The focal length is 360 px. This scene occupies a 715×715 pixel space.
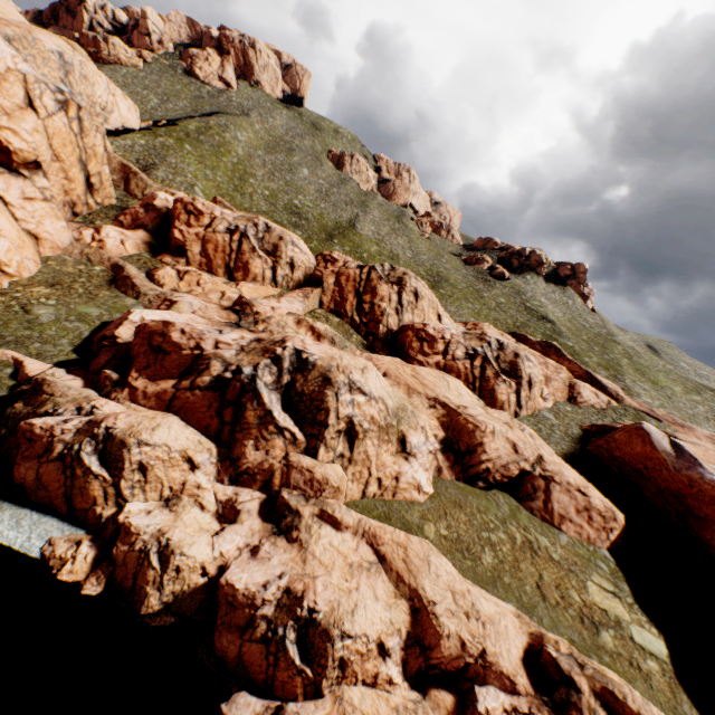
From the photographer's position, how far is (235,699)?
12836 mm

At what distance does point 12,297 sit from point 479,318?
56149mm

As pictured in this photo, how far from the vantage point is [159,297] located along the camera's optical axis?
1266 inches

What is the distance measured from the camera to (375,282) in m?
43.8

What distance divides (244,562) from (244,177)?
2742 inches

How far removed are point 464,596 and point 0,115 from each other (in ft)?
158

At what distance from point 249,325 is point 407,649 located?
81.9 feet

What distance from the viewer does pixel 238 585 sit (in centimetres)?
1431

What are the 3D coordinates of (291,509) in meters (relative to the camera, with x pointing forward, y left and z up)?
(18.05, 3.36, -7.70)

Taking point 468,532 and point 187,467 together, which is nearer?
point 187,467

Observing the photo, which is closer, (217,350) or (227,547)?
(227,547)

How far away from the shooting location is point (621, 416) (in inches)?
1750

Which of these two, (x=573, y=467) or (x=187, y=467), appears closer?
(x=187, y=467)

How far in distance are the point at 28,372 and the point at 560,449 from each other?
4232cm

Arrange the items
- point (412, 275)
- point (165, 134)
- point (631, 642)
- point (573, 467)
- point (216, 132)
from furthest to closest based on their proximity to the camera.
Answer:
1. point (216, 132)
2. point (165, 134)
3. point (412, 275)
4. point (573, 467)
5. point (631, 642)

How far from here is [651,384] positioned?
57.6m

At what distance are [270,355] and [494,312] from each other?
5238cm

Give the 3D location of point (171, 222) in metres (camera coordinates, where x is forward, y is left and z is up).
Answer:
(41.41, 21.54, 15.59)

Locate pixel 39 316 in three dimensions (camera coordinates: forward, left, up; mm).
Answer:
(25859, 22991, 2950)

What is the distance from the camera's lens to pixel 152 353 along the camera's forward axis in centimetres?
2198

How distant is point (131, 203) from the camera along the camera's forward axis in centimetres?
4662

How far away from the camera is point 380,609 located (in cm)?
1523

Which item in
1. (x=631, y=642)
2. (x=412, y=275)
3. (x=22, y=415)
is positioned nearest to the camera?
(x=22, y=415)
